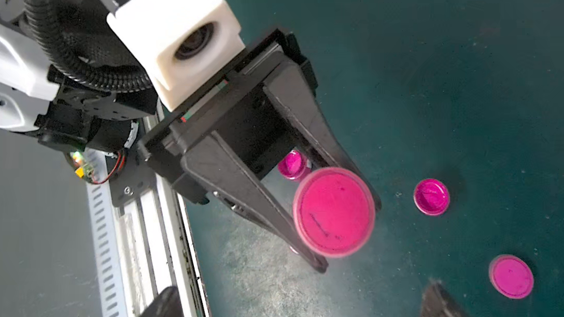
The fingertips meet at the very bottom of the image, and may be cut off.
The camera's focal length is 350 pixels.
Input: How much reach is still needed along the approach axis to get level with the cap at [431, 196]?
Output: 217 mm.
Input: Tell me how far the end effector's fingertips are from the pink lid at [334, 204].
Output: 48 mm.
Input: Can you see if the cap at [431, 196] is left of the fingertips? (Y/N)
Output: N.
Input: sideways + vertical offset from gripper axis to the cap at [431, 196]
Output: 136 mm to the right / 144 mm down.
